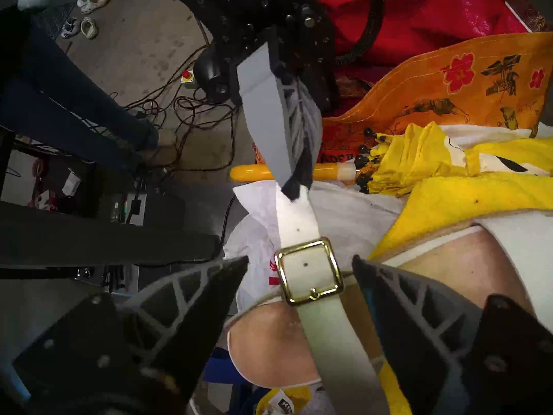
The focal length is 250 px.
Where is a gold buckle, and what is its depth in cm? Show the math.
Pixel: (316, 294)
Endpoints: (300, 243), (316, 300)
Apparent size = √((316 - 300)² + (300 - 243)²) = 59 px
True size ≈ 2.7 cm
Depth = focal length · true size / apparent size = 250 · 2.7 / 59 = 11.4 cm
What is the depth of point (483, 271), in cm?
13.3
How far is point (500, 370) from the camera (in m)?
0.04
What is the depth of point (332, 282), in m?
0.12
